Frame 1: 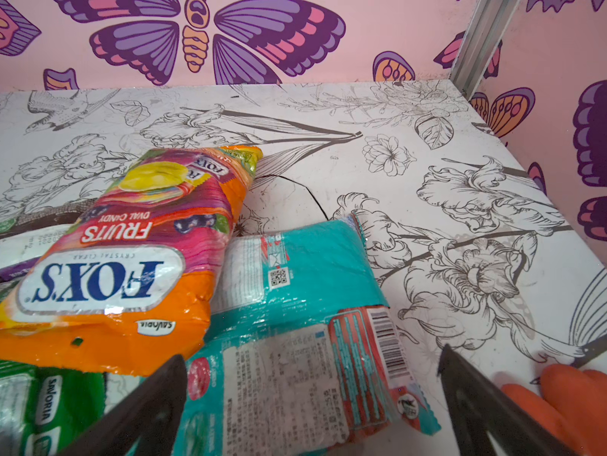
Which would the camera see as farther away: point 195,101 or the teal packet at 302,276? Point 195,101, I'd say.
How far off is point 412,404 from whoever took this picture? Roughly 4.8 in from the viewpoint.
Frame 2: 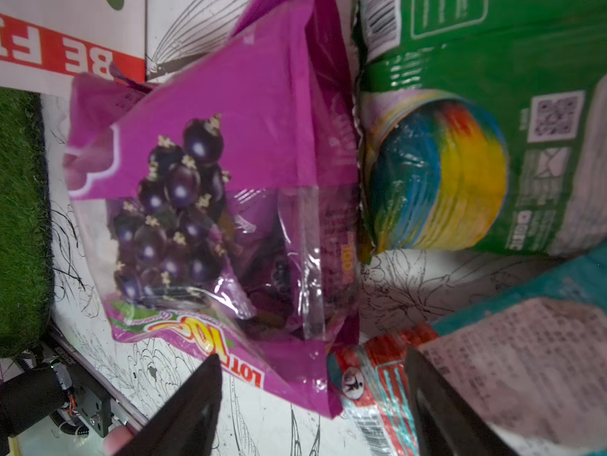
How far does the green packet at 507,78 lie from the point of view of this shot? Its depth is about 2.9 in.
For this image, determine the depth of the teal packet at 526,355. 3.3 in or so.
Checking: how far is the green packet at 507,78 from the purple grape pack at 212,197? That's roughly 3.9 in.
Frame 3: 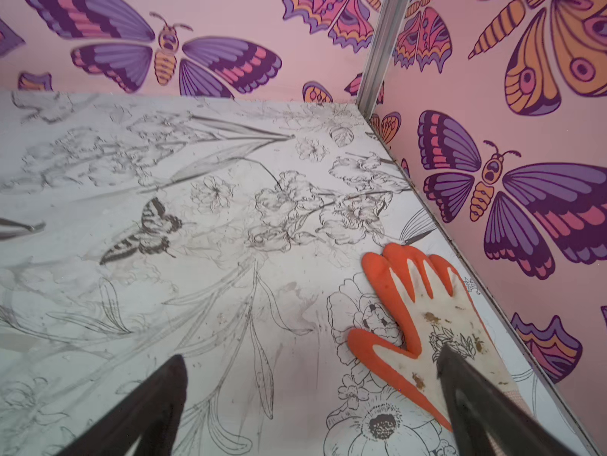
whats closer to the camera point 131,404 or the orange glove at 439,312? Pretty sure it's point 131,404.
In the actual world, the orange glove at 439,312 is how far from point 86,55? Approximately 24.6 in.
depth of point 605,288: Roughly 9.3 in.
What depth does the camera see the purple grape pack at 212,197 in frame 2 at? Roughly 3.6 in from the viewpoint.
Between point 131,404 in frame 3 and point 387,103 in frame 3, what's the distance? It's about 23.5 in.
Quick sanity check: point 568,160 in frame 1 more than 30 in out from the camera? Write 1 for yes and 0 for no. 0
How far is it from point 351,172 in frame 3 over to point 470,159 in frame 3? It comes to 6.7 in.
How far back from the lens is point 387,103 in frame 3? 21.2 in.
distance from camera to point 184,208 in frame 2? 3.7 in from the camera.
